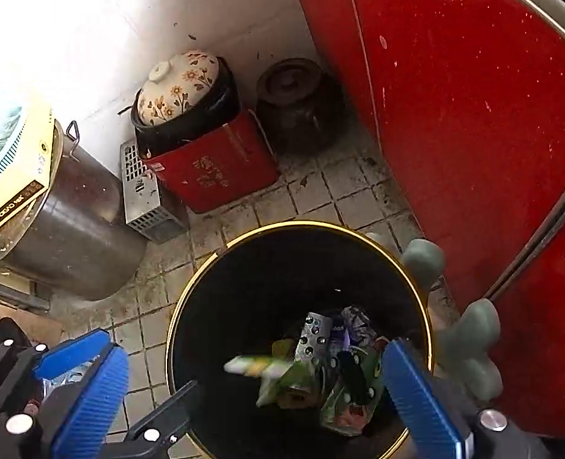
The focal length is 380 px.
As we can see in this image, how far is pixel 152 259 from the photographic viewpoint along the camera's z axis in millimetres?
1015

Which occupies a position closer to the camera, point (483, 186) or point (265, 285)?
point (483, 186)

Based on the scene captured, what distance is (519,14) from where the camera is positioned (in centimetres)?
16.2

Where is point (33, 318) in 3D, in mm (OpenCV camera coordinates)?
(-759, 266, 945)

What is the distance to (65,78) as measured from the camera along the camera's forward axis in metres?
0.791

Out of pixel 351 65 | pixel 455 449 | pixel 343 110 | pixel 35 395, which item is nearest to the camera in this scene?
pixel 455 449

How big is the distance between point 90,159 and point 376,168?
28.87 inches

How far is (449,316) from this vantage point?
68.0cm

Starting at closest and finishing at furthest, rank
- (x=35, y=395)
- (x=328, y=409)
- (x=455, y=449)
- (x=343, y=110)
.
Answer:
(x=455, y=449) < (x=35, y=395) < (x=328, y=409) < (x=343, y=110)

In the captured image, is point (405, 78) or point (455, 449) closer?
point (455, 449)

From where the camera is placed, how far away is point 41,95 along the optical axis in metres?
0.754

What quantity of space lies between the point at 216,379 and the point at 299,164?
70.4cm

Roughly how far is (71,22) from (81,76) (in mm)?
165

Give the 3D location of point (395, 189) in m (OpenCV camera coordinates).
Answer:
(0.274, -0.099, 0.886)

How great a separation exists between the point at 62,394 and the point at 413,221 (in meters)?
0.843

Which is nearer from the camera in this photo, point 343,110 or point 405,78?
point 405,78

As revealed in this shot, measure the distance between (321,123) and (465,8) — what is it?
2.187 feet

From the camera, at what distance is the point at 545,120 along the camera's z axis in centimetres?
19.0

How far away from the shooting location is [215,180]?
90.9cm

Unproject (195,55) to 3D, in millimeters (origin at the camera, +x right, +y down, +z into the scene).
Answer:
(-194, -402, 785)

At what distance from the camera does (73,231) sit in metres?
0.789

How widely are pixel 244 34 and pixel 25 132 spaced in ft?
1.878

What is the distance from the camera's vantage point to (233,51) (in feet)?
2.949
